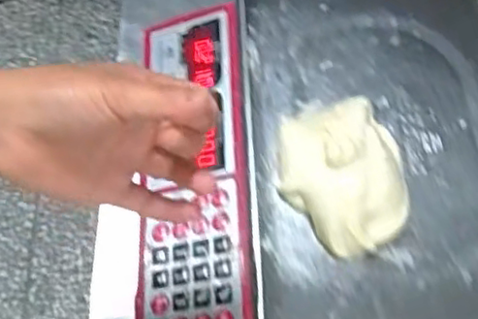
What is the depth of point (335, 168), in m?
0.434
